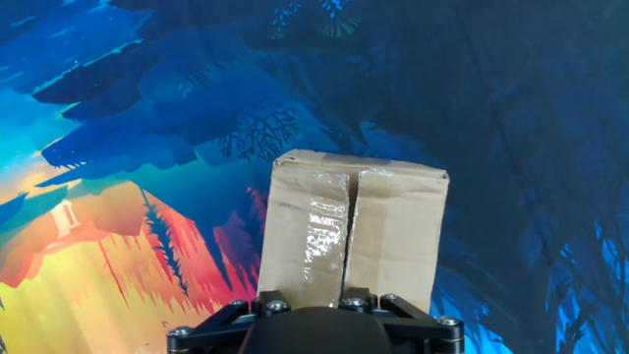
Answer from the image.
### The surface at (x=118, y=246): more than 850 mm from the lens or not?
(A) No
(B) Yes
A

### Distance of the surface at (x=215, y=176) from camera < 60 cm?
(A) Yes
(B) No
A

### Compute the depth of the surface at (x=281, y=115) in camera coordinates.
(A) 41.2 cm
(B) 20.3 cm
A

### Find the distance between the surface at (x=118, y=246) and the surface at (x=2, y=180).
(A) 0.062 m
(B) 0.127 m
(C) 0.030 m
B

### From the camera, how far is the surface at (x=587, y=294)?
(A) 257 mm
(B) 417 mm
B

